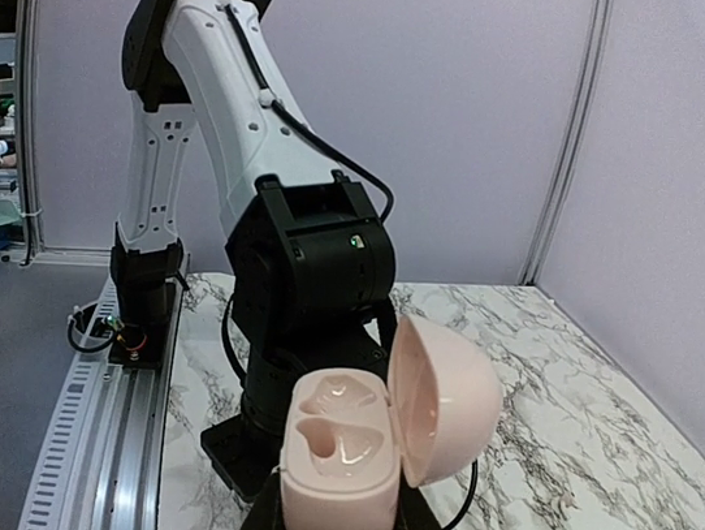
Say the depth of point (82, 198). Give it in mm. No need to be exact. Digits only.
=> 671
between point (132, 375) and point (390, 7) which is further from camera
=> point (390, 7)
Looking at this photo, what's the depth of point (329, 59)? Give it in mm. No need to be exact. Digits only.
=> 684
What's the range from the camera to point (632, 267)? Give it in mm. No need to be exact. Digits only.
=> 702
In this image, which is closer: point (120, 419) or point (216, 366)?
=> point (120, 419)
Point (216, 366) from point (329, 59), distance? Give it in mm. No need to be exact. Digits only.
=> 506
